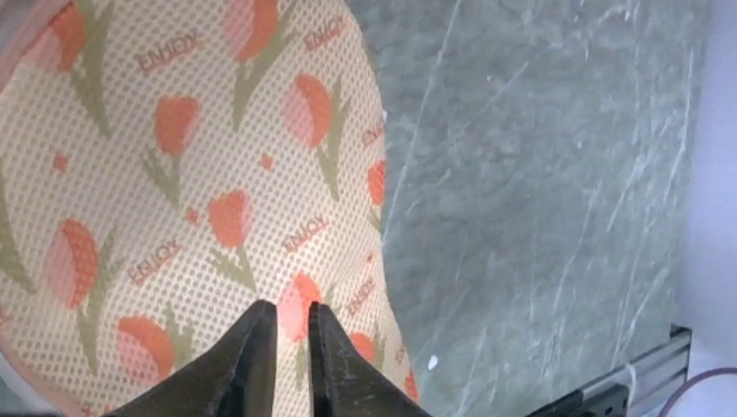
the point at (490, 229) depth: 0.414 m
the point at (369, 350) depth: 0.286 m
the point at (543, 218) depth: 0.464 m
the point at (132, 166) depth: 0.200 m
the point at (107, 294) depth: 0.203 m
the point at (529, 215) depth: 0.448 m
